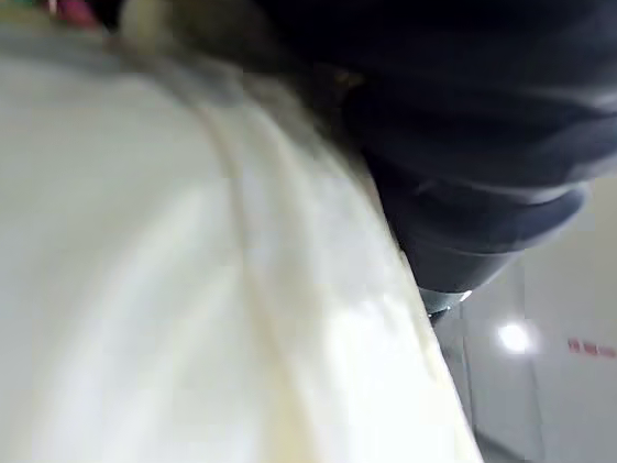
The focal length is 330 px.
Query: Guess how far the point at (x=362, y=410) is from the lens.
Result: 0.061 m
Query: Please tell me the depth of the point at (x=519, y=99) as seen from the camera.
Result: 0.069 m
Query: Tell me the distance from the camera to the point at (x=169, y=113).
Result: 0.069 m
